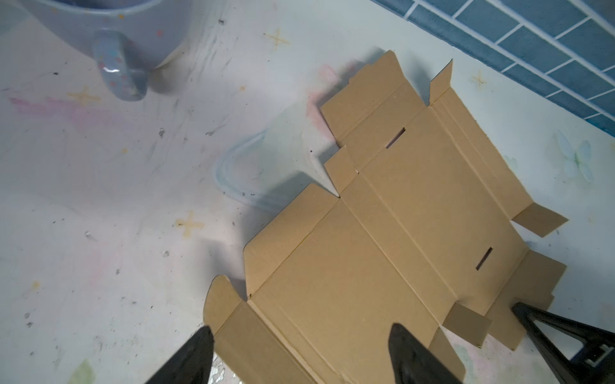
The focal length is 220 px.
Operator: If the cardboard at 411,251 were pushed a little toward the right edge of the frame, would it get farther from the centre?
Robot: Yes
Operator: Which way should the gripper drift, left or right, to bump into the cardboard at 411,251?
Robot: Right
